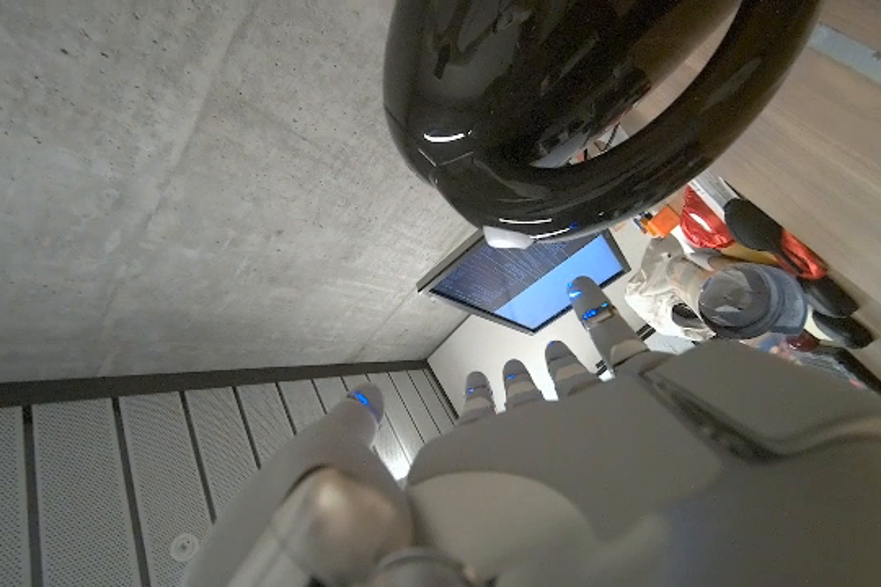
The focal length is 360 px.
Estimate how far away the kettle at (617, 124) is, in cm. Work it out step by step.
Physical size ~ 17.2 cm
Endpoints: (387, 124), (749, 124)
Size in the image = 749 - 387 = 362 px
Depth = focal length * physical size / size in the image = 360 * 17.2 / 362 = 17.1 cm
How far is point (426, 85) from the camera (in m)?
0.188
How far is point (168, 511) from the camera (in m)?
1.115
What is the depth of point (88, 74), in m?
0.695
